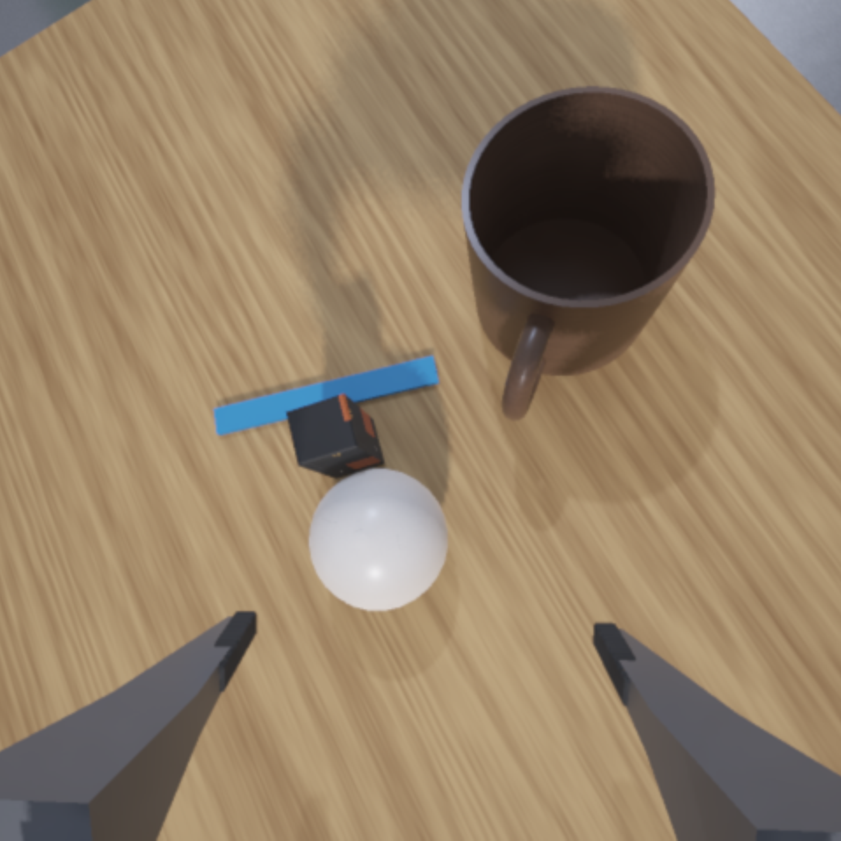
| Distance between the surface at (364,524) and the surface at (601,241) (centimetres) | 17.7 |
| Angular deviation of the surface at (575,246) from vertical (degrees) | 90 |
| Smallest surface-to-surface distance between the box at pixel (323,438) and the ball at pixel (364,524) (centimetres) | 0.6 |
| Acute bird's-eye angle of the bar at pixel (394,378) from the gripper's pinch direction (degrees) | 13 |
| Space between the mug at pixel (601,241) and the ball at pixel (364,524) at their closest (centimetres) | 4.3 |
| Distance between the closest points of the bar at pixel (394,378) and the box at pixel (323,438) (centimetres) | 1.0 |
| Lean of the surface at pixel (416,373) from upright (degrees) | 90 |
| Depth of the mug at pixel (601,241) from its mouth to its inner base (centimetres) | 8.1 |
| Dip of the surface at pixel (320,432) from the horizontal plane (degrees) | 0 |
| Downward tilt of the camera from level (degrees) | 76 |
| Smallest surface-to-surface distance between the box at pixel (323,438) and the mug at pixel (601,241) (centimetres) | 5.7 |
